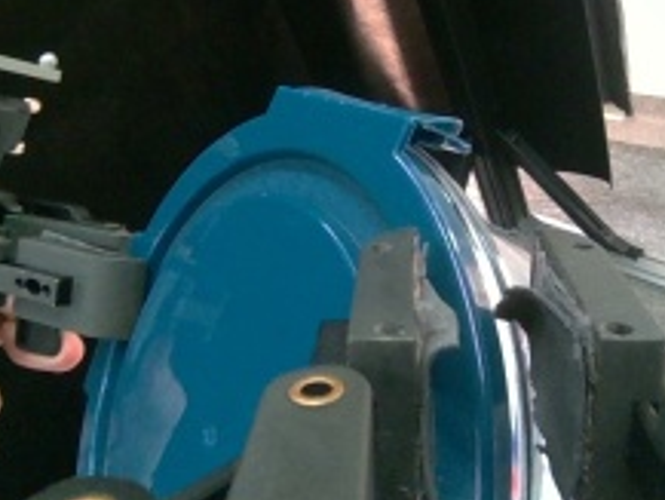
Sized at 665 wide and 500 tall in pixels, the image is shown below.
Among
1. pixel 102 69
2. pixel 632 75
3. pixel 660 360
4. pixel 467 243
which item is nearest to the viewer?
pixel 660 360

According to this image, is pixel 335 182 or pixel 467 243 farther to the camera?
pixel 335 182

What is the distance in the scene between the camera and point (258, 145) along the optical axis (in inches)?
6.63

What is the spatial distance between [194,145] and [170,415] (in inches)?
44.35

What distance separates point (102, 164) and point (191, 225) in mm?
1057

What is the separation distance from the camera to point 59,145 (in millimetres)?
1145

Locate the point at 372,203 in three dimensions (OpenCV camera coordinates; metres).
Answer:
(0.008, -0.009, 0.127)

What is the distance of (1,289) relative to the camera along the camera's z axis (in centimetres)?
19.7

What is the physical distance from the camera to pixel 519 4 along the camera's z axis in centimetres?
132.1

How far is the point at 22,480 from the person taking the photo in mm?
1249

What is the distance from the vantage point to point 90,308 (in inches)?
7.60

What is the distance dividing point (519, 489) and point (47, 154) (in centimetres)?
116.9

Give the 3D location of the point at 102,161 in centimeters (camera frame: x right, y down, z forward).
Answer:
(-38.7, -15.2, 119.5)

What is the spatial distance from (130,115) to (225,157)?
108.7 cm

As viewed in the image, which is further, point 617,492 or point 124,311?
point 124,311

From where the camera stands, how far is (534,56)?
138.7 cm

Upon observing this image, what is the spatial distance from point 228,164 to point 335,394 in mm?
126

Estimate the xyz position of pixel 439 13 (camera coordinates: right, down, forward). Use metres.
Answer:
(0.222, -0.484, 1.346)

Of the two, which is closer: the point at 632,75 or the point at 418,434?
the point at 418,434

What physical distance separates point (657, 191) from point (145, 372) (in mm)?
1678

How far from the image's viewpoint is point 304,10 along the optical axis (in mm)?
1324

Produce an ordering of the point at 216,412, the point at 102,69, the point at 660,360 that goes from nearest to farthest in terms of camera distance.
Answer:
1. the point at 660,360
2. the point at 216,412
3. the point at 102,69

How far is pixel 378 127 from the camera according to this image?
0.398ft
